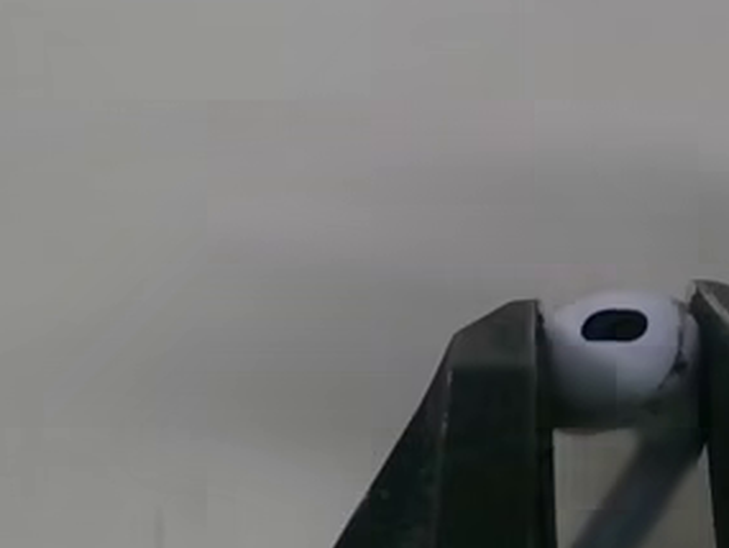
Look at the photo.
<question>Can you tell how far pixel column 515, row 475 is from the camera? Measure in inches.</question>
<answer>2.7 inches.</answer>
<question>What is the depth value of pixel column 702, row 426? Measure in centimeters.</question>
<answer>9.1 centimeters.</answer>
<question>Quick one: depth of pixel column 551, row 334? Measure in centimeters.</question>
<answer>9.3 centimeters.</answer>
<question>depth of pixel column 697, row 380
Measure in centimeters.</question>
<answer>8.9 centimeters.</answer>
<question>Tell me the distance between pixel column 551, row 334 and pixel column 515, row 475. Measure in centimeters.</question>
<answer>2.7 centimeters.</answer>
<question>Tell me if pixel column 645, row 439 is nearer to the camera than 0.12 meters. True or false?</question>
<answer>True.</answer>
